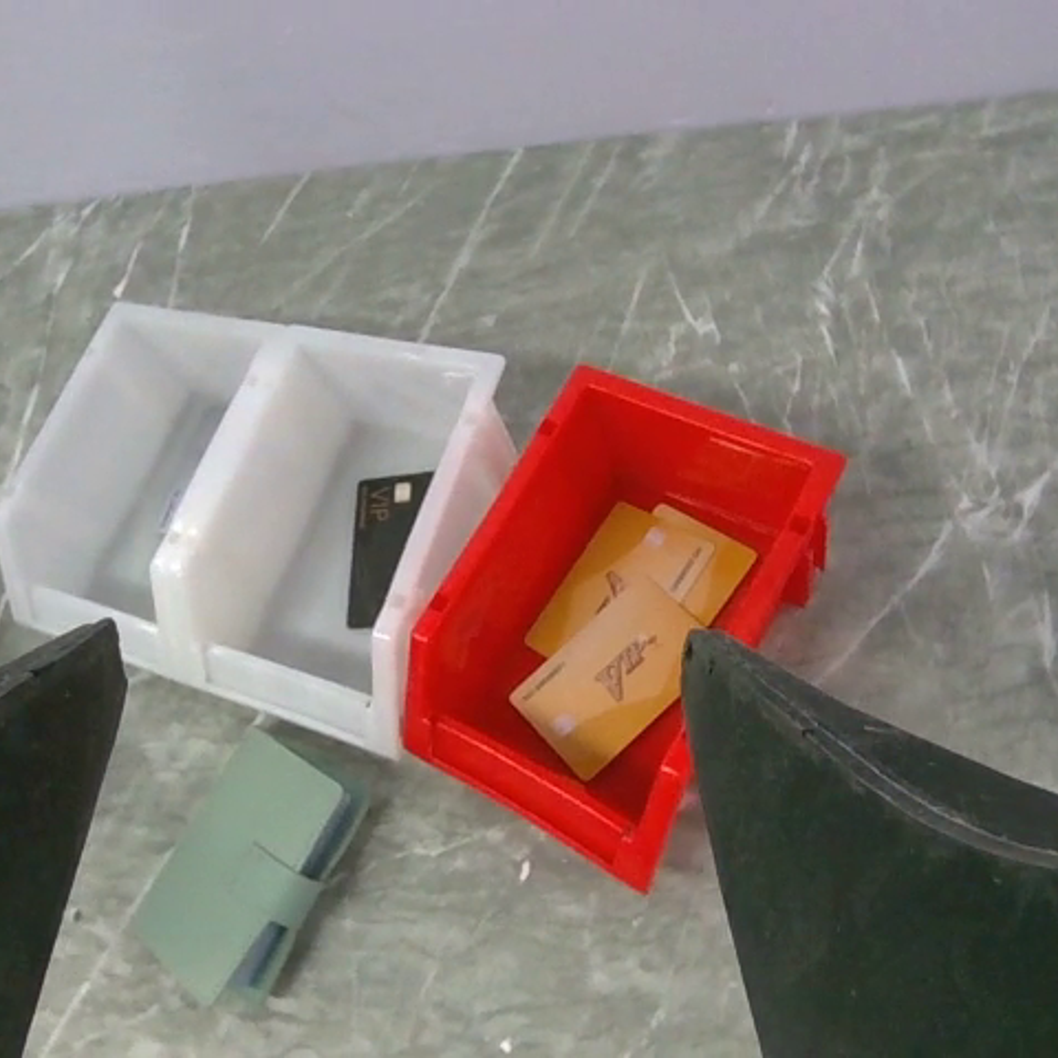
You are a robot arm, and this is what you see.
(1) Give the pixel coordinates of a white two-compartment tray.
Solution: (254, 474)
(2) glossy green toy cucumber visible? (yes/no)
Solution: no
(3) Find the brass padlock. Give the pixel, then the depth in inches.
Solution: I can't spot any brass padlock.
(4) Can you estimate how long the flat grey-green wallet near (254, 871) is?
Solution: It's about 4.3 inches long.
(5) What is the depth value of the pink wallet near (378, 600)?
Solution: No pink wallet in view, so I can't say.
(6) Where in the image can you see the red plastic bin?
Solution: (497, 706)
